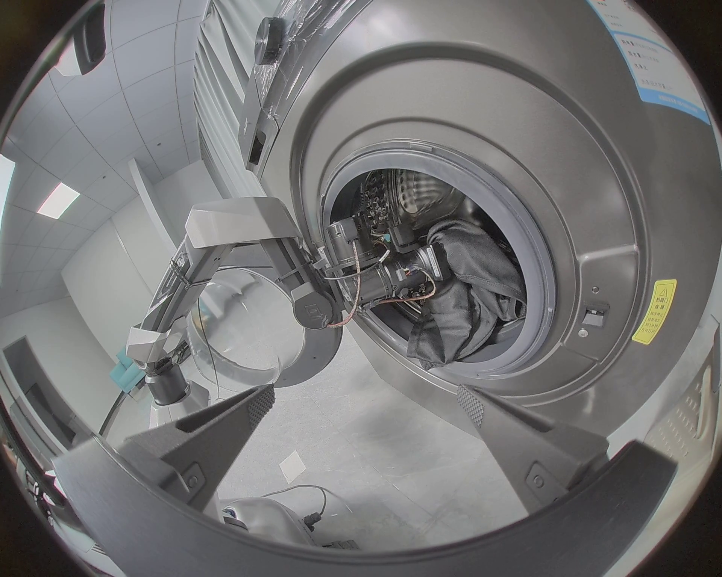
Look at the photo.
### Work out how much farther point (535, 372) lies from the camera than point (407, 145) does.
Estimated 29 millimetres.

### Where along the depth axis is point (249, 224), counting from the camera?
About 216 millimetres.

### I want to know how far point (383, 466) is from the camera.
The depth is 419 millimetres.

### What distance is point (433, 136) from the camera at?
110 millimetres from the camera.

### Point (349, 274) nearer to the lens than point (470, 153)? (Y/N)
N.

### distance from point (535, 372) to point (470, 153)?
Somewhere around 217 millimetres.

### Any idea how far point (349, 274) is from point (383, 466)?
Best guess: 540 millimetres.

